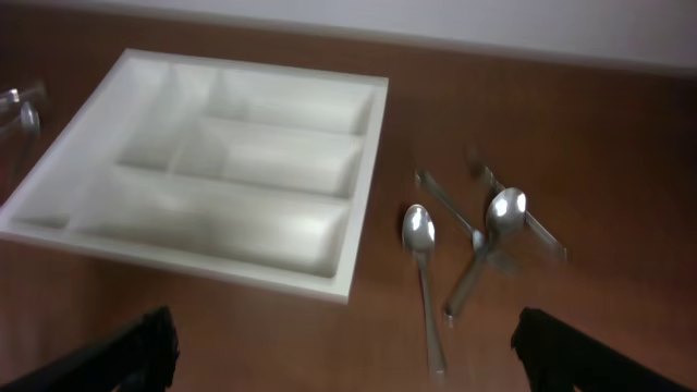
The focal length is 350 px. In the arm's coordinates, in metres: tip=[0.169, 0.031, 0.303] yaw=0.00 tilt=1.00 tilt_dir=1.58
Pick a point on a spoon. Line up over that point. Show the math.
Spoon: at (417, 224)
Going straight down, the gripper lands: below the picture
Offset right in the picture ≈ 0.084 m
Offset up in the picture ≈ 0.183 m
Picture right, in the arm's axes = (cos(yaw), sin(yaw)) = (cos(0.00), sin(0.00)) = (1.000, 0.000)
Picture up, in the arm's axes = (-sin(yaw), cos(yaw)) = (0.000, 1.000)
Move = offset right × picture right + offset up × picture up = 0.084 × (1.000, 0.000) + 0.183 × (0.000, 1.000) = (0.084, 0.183) m
Target = tip + move = (0.169, 0.031) + (0.084, 0.183) = (0.253, 0.214) m
Length of the move = √(0.084² + 0.183²) = 0.201 m
Already lined up (within 0.02 m)? 0.201 ≥ 0.02, so no
